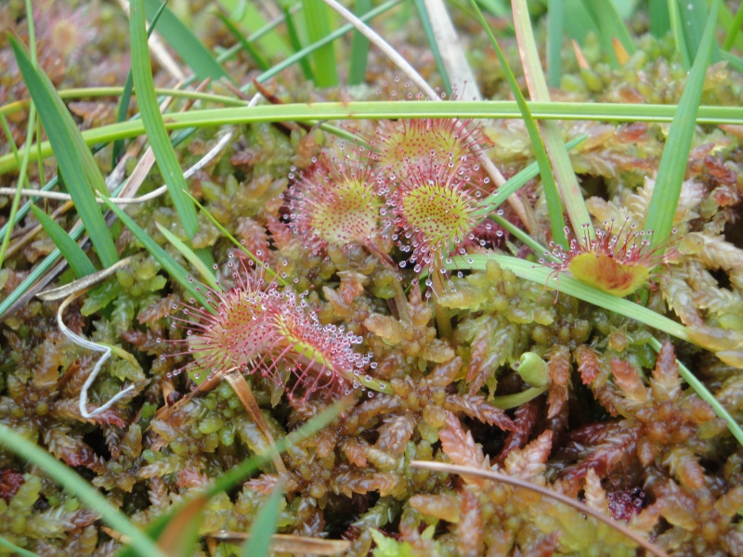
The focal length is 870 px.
distance from camera to the long grass blade seen at 69,154? Answer in meters. Format: JSON
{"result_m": 0.104}
Depth of the white curled thread seen at 95,369 from the viewer? Answer in meters. Format: JSON
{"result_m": 0.102}
Between the round sundew leaf seen at 608,273 and the white curled thread seen at 95,369, how far is it? Answer in meters. Format: JSON
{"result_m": 0.061}
Depth estimate for the round sundew leaf seen at 608,273, please. Answer in meters. Format: JSON
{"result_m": 0.098}
Estimate, in the real 3D scene, the distance from pixel 149,327 to the long grass blade seen at 69,154. Answer in meters. Format: JSON
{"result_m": 0.023}
So how far away from us is pixel 264,208 in this picture? Answer in meters. Format: JSON
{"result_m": 0.117}
